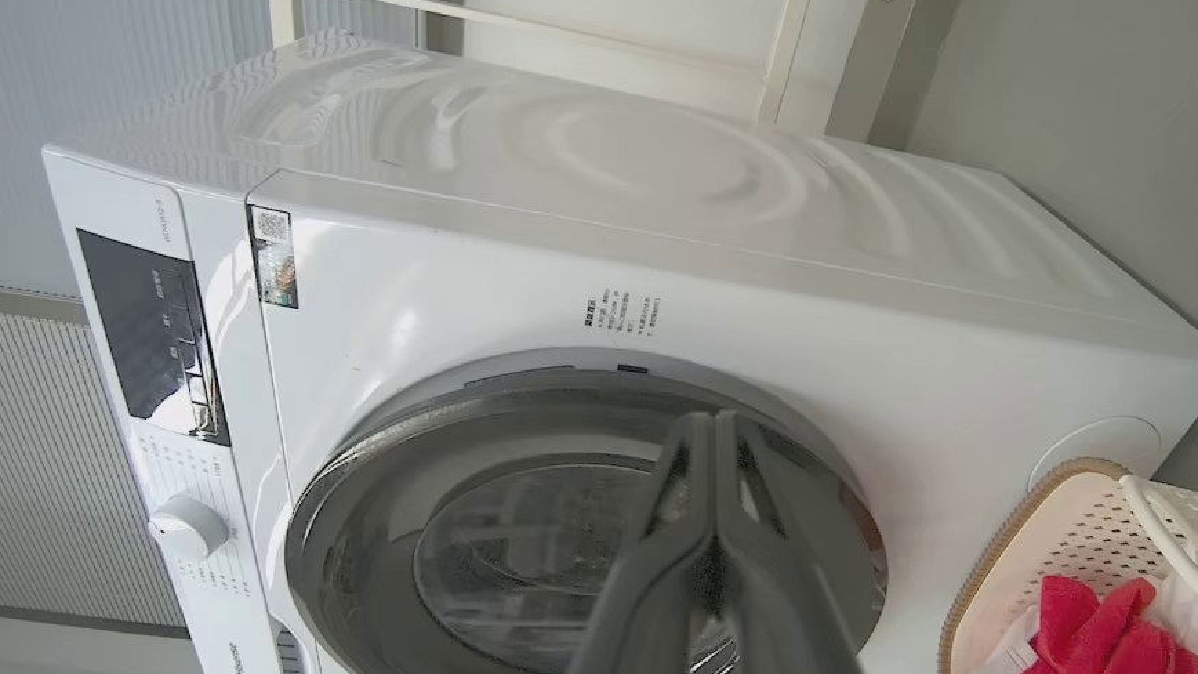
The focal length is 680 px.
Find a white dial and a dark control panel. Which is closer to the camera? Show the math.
White dial: pixel (184, 529), depth ≈ 53.2 cm
Dark control panel: pixel (146, 339), depth ≈ 45.9 cm
Comparison: 45.9 < 53.2
Closer: dark control panel
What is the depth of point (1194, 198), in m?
0.554
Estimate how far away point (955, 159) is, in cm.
96.3
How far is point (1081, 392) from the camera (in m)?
0.477
